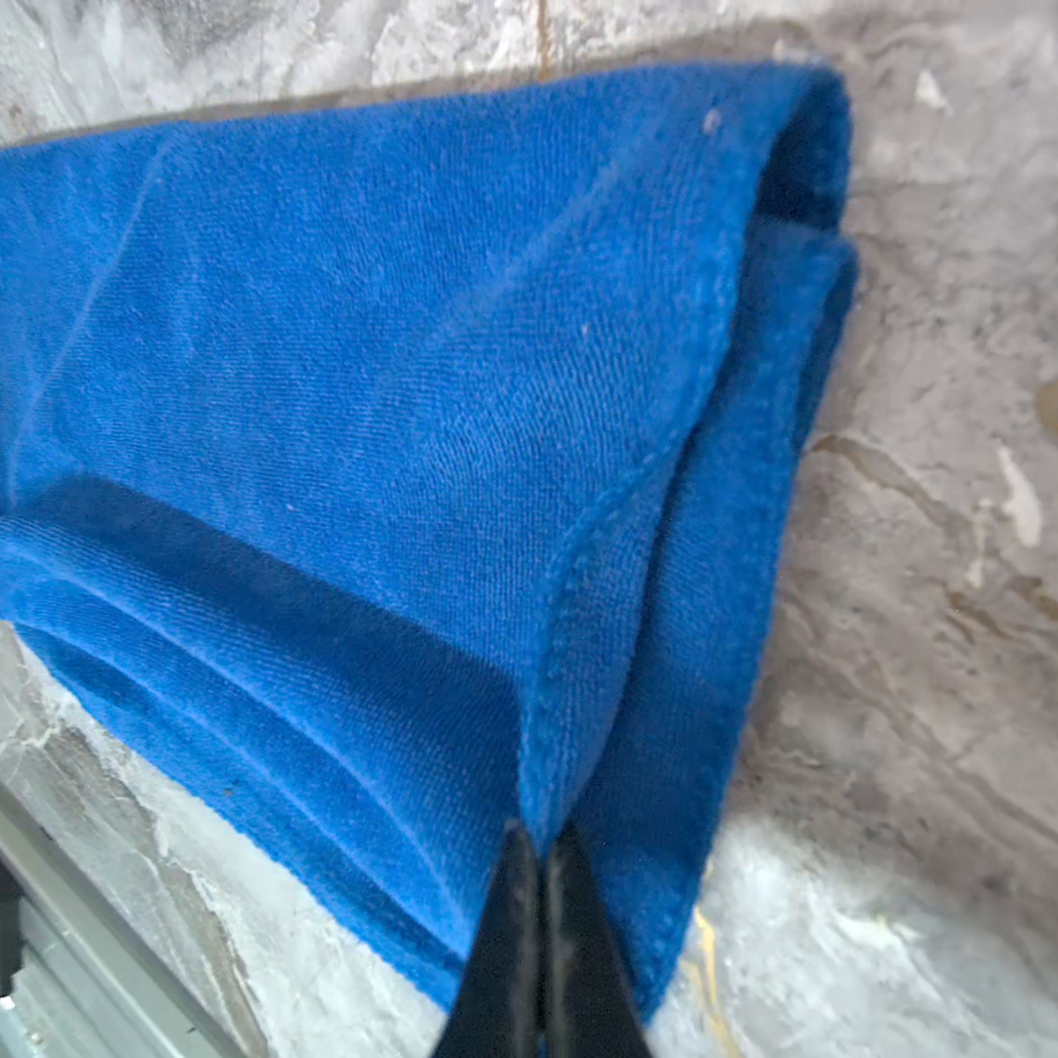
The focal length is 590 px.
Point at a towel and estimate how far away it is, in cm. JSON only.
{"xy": [397, 372], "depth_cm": 11.6}
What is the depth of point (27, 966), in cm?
30.9
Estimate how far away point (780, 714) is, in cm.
10.3
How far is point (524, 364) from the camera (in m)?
0.10
